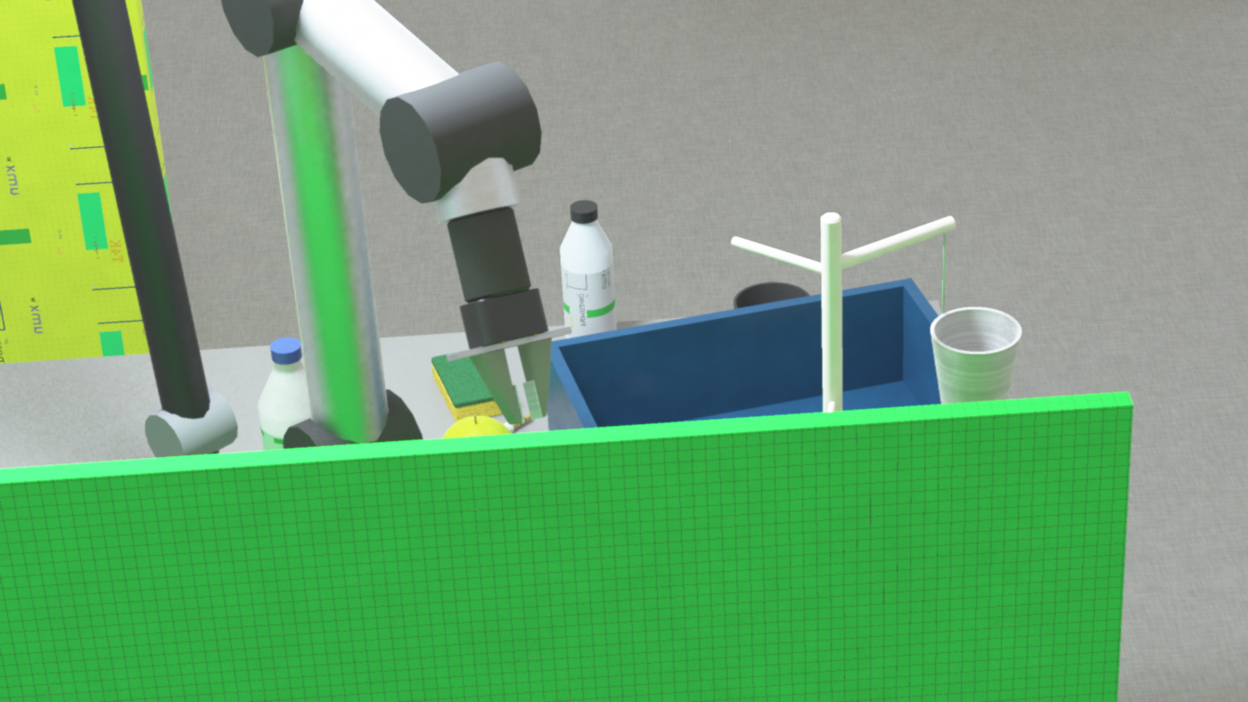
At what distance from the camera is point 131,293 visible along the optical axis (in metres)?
4.37

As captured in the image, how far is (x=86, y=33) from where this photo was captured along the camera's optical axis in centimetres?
272.6

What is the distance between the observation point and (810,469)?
90.99 inches

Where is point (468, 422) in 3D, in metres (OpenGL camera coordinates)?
(-0.158, -0.073, -2.988)

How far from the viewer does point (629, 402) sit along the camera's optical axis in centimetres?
307.4

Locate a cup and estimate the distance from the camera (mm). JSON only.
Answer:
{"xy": [974, 354], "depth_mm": 2617}

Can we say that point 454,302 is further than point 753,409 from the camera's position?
Yes

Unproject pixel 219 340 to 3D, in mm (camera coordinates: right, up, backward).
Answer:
(-680, 17, -4959)

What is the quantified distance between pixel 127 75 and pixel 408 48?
15.53 inches

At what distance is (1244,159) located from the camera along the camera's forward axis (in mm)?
5350

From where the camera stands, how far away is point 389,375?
3.21 m

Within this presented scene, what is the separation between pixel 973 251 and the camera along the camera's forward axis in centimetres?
510.4

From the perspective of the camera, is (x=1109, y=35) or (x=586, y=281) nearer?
(x=586, y=281)

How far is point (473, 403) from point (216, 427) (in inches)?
12.45

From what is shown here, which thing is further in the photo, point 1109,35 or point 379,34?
point 1109,35

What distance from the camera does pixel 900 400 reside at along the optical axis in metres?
3.12

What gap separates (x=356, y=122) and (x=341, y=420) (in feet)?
9.74

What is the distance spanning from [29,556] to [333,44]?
19.88 inches
